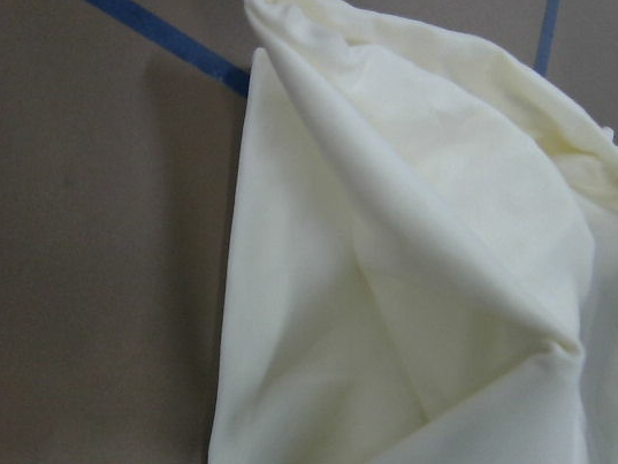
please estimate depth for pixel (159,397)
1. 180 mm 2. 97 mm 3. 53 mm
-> 1.
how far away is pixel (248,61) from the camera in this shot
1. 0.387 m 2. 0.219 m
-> 2.
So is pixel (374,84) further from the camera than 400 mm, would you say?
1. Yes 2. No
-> 2.
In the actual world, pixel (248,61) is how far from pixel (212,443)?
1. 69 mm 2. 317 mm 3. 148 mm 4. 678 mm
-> 3.
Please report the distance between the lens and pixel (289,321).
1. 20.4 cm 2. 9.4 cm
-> 1.
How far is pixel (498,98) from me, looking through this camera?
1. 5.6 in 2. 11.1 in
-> 2.
